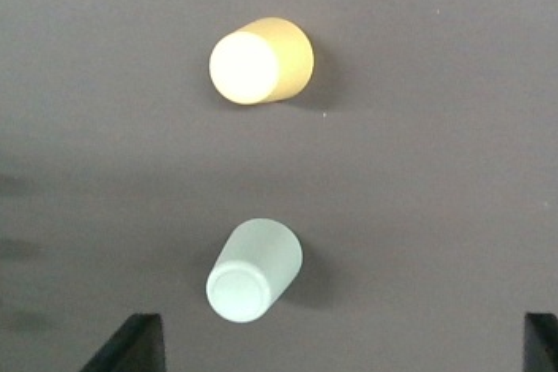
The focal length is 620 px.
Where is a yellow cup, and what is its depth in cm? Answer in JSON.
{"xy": [263, 62], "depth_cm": 48.2}
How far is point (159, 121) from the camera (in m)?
0.589
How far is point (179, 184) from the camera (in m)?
0.599
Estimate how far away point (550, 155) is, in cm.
56.6
